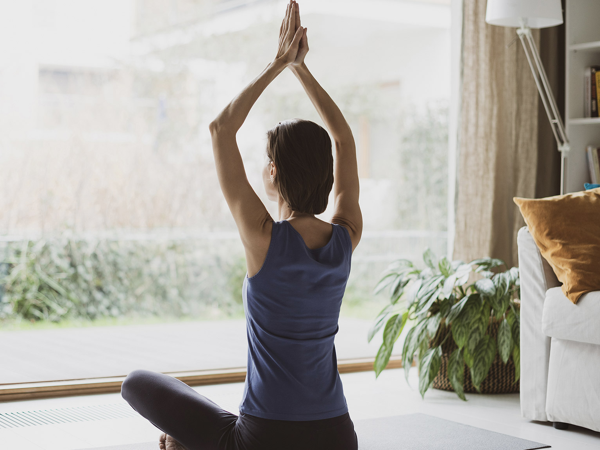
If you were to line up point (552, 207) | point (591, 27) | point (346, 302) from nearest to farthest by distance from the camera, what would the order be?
point (552, 207) < point (591, 27) < point (346, 302)

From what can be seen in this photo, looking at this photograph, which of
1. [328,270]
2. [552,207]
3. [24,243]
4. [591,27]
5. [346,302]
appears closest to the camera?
[328,270]

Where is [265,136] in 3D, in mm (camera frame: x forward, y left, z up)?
(1605, 73, 188)

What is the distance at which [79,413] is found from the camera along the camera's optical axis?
2717 millimetres

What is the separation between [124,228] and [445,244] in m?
2.08

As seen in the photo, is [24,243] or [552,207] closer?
[552,207]

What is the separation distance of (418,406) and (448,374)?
7.3 inches

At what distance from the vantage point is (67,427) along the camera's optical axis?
252 centimetres

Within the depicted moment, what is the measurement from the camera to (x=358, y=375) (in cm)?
352

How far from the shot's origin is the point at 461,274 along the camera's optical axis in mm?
3092

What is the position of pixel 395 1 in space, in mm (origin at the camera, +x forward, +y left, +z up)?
(4980, -627, 1476)

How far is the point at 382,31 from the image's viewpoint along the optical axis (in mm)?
5103

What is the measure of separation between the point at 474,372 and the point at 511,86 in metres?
1.60

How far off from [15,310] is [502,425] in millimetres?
3087

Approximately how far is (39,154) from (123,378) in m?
1.96

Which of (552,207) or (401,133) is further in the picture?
(401,133)

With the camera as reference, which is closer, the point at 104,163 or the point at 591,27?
the point at 591,27

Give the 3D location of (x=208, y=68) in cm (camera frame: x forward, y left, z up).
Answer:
(504, 62, 105)

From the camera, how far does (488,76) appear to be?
149 inches

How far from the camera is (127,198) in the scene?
16.0 feet

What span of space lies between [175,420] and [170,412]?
2cm

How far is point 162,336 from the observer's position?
4705 mm

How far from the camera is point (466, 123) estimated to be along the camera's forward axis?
3766 millimetres
